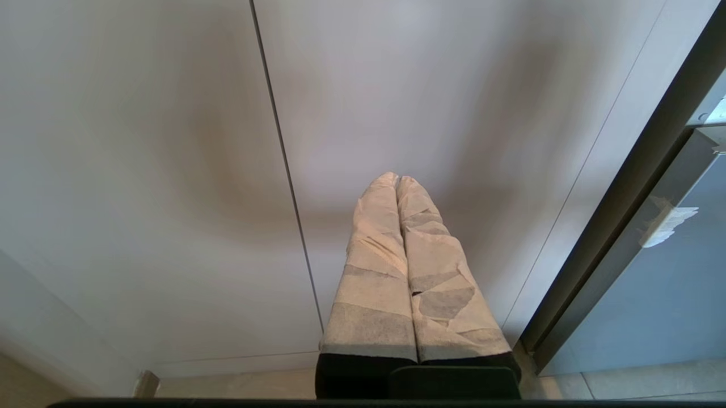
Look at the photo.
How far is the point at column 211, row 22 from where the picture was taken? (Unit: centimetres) It's 38.6 centimetres away.
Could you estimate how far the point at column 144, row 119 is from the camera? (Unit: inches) About 18.1 inches.
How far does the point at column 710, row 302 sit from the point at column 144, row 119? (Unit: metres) 1.116 metres or so.
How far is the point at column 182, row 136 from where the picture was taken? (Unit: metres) Somewhere near 0.480 metres.
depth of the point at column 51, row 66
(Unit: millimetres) It's 406 millimetres away.
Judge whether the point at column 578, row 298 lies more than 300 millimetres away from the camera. yes
